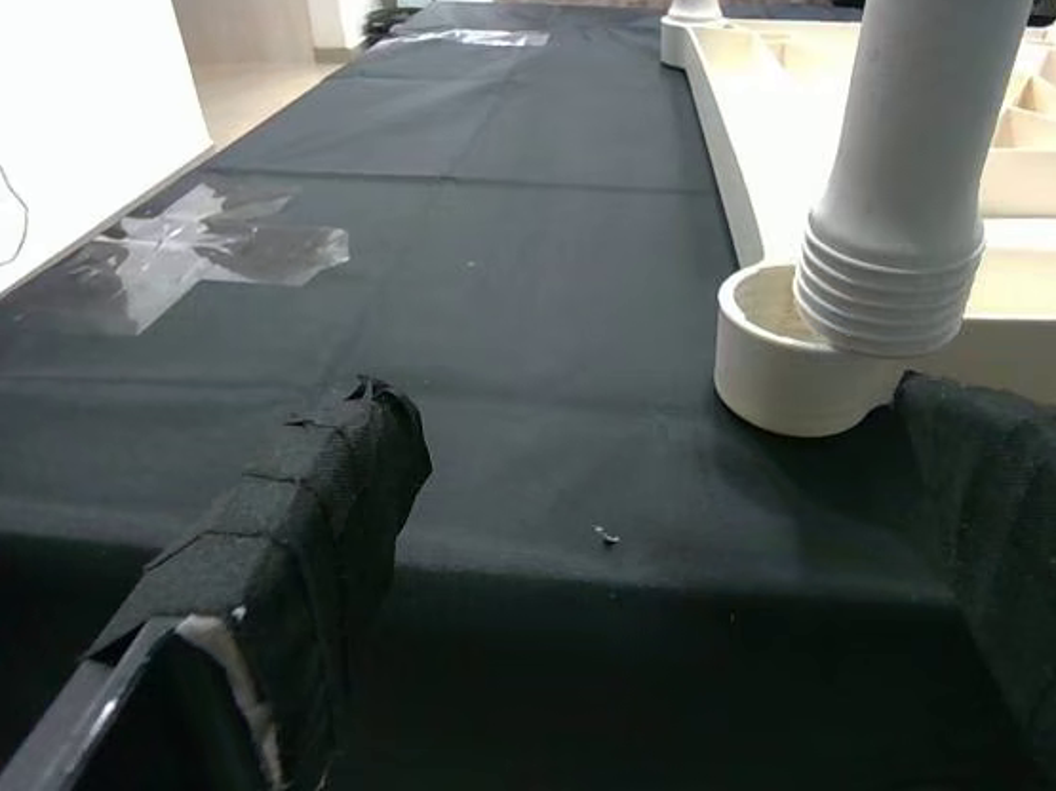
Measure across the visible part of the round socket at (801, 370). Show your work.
Real size ≈ 5.4 cm
Opposite edges: (719, 306), (862, 417)
Apparent size = √((862 − 719)² + (417 − 306)²) = 181 px
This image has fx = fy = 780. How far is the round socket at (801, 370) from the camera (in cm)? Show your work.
Distance = focal length × real size / apparent size = 780 × 5.4 / 181 = 23.3 cm
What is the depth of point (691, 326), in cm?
30.1
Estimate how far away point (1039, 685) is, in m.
0.075
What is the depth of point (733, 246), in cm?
36.3
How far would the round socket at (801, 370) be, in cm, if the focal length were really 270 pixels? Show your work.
Distance = focal length × real size / apparent size = 270 × 5.4 / 181 = 8.1 cm
